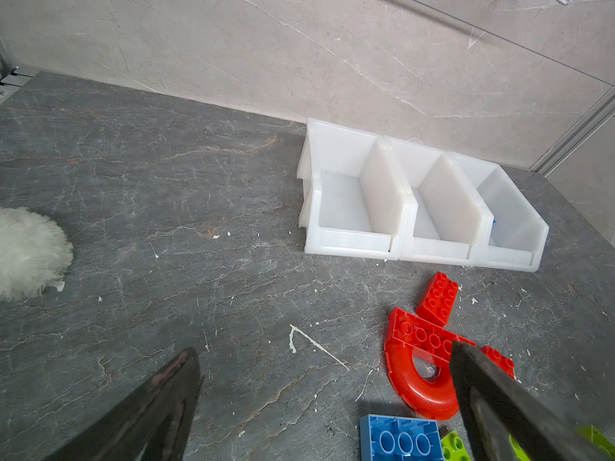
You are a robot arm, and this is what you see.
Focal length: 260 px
Can you tell how far point 132,341 is from the camera? Roughly is fine.
229 mm
Can you tell how far point 63,178 is from the camera? Roughly is fine.
305 mm
Can you tell how far point 386,193 is from the camera? Roughly is fine.
335 mm
Can you tell how far point 305,261 is from the camera? Roughly is fine.
312 mm
Can you tell how far point 377,314 is from the camera? Roughly is fine.
294 mm
Can you tell how far point 136,150 is from the camera? Roughly is fine.
356 mm
